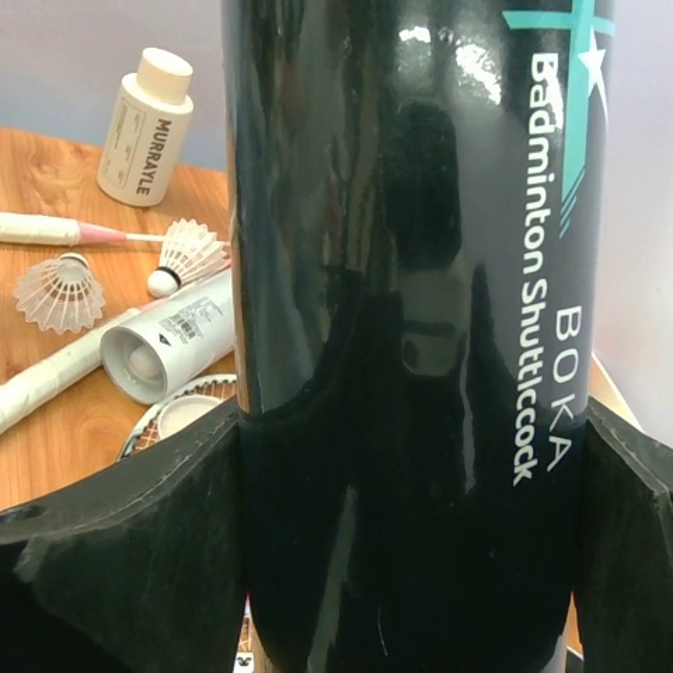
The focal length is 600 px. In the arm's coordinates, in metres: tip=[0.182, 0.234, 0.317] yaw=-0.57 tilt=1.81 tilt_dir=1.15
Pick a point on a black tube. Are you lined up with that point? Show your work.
Black tube: at (419, 108)
Where the gripper would land if lowered vertically: below the picture
Error right in the picture: about -0.032 m
Error up in the picture: about -0.033 m (measured in the arm's xy plane; from this camera angle, the point appears above the landing spot)
Picture right, in the arm's axes = (cos(yaw), sin(yaw)) = (cos(-0.57), sin(-0.57)) = (0.842, -0.540)
Picture up, in the arm's axes = (-sin(yaw), cos(yaw)) = (0.540, 0.842)
Move = error right * picture right + error up * picture up = -0.032 * (0.842, -0.540) + (-0.033) * (0.540, 0.842) = (-0.045, -0.011) m
New position = tip + move = (0.182, 0.234) + (-0.045, -0.011) = (0.137, 0.223) m
Distance to move = sqrt((-0.045)^2 + (-0.011)^2) = 0.046 m
Lined up (within 0.02 m)? 0.046 >= 0.02, so no
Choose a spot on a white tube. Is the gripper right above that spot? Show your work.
White tube: at (171, 340)
Where the gripper would land if lowered vertically: below the picture
Error right in the picture: about -0.075 m
Error up in the picture: about 0.257 m
Picture right, in the arm's axes = (cos(yaw), sin(yaw)) = (cos(-0.57), sin(-0.57)) = (0.842, -0.540)
Picture up, in the arm's axes = (-sin(yaw), cos(yaw)) = (0.540, 0.842)
Move = error right * picture right + error up * picture up = -0.075 * (0.842, -0.540) + 0.257 * (0.540, 0.842) = (0.076, 0.257) m
New position = tip + move = (0.182, 0.234) + (0.076, 0.257) = (0.258, 0.491) m
Distance to move = sqrt(0.076^2 + 0.257^2) = 0.268 m
Lined up (within 0.02 m)? 0.268 >= 0.02, so no
